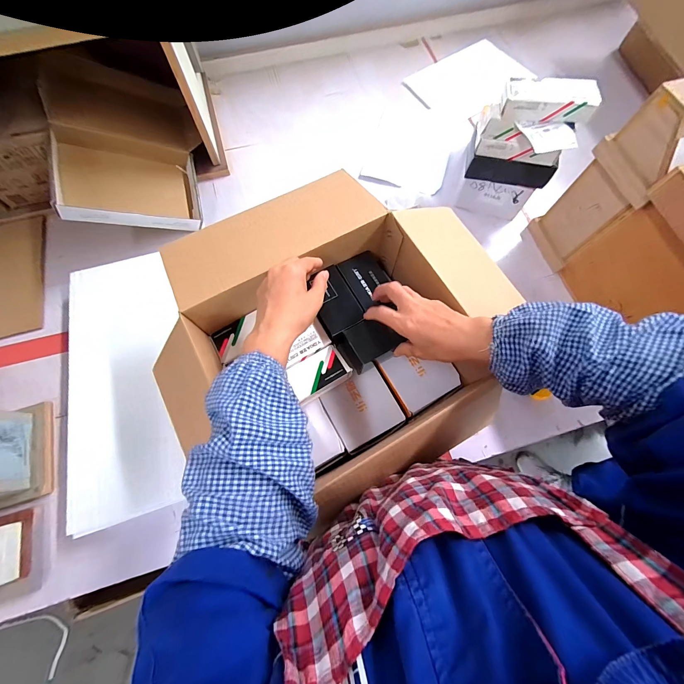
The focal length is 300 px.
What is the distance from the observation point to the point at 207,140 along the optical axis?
694 mm

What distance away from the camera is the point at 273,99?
2.869ft

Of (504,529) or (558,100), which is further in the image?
(558,100)

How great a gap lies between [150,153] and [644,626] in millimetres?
998

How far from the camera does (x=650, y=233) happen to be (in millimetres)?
499

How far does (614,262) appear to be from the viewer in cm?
57.7

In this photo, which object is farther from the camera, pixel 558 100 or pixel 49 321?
pixel 49 321

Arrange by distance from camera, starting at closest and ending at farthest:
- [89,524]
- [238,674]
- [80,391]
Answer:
[238,674]
[89,524]
[80,391]

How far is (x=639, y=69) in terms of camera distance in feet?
2.724

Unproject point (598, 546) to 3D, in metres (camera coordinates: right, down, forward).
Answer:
(0.161, 0.128, 0.189)

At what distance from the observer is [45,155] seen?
0.612 meters

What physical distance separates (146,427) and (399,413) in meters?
0.448

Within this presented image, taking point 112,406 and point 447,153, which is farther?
point 447,153

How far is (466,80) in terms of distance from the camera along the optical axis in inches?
34.50

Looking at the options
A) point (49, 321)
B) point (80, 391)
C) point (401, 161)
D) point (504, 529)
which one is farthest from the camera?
point (401, 161)

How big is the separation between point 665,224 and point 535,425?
38.8cm

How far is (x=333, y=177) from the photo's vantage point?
1.517ft

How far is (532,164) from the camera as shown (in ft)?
1.976

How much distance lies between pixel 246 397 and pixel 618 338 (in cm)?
33.6

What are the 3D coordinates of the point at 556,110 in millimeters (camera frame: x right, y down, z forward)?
(374, -404, 525)

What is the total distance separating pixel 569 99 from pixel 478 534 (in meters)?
0.691

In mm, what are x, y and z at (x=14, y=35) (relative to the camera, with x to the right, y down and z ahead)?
(-612, -574, 563)

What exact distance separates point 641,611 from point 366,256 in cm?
43.3
